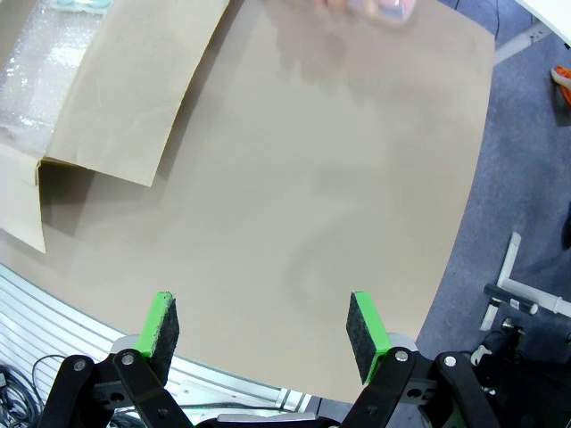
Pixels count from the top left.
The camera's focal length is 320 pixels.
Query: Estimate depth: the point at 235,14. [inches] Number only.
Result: 14.2
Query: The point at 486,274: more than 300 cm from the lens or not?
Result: No.
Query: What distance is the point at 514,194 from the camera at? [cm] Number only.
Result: 130.6
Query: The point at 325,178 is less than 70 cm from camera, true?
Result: Yes.
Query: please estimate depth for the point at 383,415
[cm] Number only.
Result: 7.0
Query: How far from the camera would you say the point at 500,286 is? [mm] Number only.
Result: 1282
